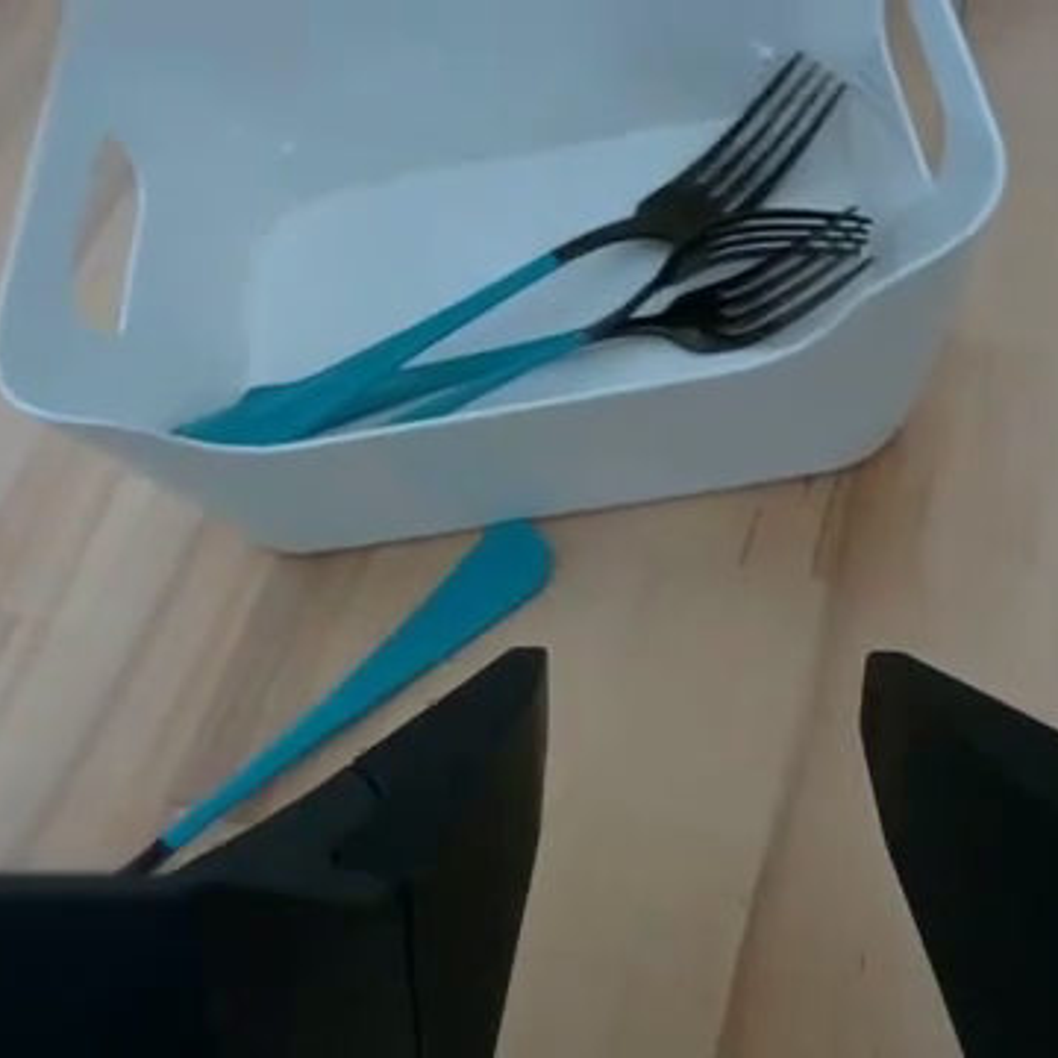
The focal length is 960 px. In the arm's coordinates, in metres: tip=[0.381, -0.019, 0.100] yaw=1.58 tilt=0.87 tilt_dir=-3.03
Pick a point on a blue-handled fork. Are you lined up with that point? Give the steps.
Blue-handled fork: pixel (377, 692)
Spot straight below the gripper: (743, 870)
Error right in the picture ≈ -0.084 m
Error up in the picture ≈ 0.042 m
Picture right, in the arm's axes = (cos(yaw), sin(yaw)) = (cos(1.58), sin(1.58)) = (-0.009, 1.000)
Picture up, in the arm's axes = (-sin(yaw), cos(yaw)) = (-1.000, -0.009)
Move = error right × picture right + error up × picture up = -0.084 × (-0.009, 1.000) + 0.042 × (-1.000, -0.009) = (-0.041, -0.084) m
Goal = tip + move = (0.381, -0.019) + (-0.041, -0.084) = (0.340, -0.103) m
Length of the move = √((-0.041)² + (-0.084)²) = 0.093 m
Lined up (within 0.02 m)? 0.093 ≥ 0.02, so no
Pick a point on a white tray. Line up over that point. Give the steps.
White tray: pixel (565, 483)
Spot straight below the gripper: (743, 870)
Error right in the picture ≈ -0.036 m
Error up in the picture ≈ 0.082 m
Picture right, in the arm's axes = (cos(yaw), sin(yaw)) = (cos(1.58), sin(1.58)) = (-0.009, 1.000)
Picture up, in the arm's axes = (-sin(yaw), cos(yaw)) = (-1.000, -0.009)
Move = error right × picture right + error up × picture up = -0.036 × (-0.009, 1.000) + 0.082 × (-1.000, -0.009) = (-0.082, -0.037) m
Goal = tip + move = (0.381, -0.019) + (-0.082, -0.037) = (0.299, -0.056) m
Length of the move = √((-0.082)² + (-0.037)²) = 0.090 m
Lined up already (within 0.02 m)? 0.090 ≥ 0.02, so no
